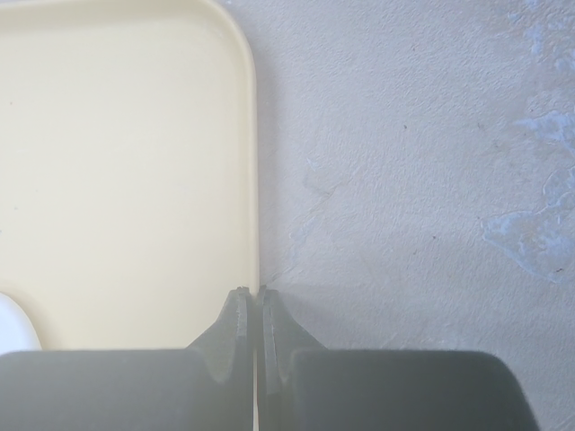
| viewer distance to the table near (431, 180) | 14 centimeters |
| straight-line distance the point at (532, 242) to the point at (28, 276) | 20 centimeters |
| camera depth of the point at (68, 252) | 16 centimeters |
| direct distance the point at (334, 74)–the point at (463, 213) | 7 centimeters |
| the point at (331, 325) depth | 15 centimeters |
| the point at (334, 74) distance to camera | 14 centimeters |
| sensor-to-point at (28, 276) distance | 16 centimeters |
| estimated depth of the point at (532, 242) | 14 centimeters |
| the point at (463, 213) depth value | 14 centimeters |
